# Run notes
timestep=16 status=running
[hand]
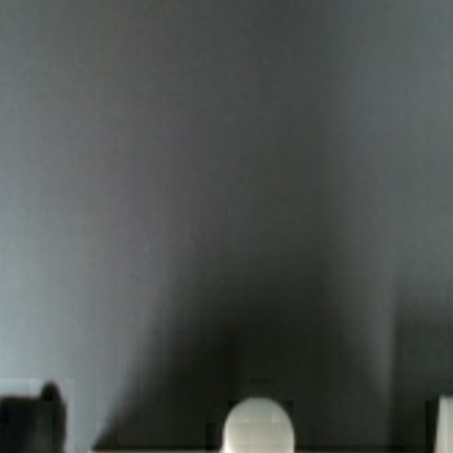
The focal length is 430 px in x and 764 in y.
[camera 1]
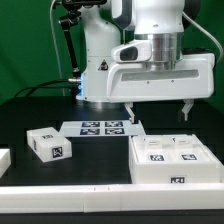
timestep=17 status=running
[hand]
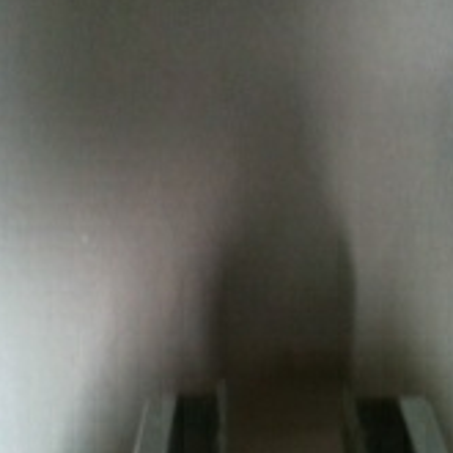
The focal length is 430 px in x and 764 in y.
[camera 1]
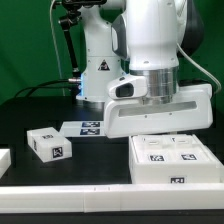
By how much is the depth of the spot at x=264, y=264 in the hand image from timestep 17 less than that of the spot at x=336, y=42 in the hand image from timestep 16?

4.6 cm

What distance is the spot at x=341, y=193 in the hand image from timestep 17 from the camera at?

8.3 cm

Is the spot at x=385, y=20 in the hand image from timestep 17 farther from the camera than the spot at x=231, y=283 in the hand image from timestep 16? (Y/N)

N

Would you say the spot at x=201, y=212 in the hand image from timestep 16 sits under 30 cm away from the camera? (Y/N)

Y

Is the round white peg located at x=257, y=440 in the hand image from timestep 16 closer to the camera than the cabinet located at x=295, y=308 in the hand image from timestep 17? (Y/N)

N

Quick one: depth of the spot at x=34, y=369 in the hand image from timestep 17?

9.0 cm

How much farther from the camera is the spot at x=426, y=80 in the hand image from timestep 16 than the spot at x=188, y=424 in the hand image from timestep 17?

5.8 cm

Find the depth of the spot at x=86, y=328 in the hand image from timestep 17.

8.8 cm

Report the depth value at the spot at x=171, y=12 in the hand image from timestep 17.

7.6 cm

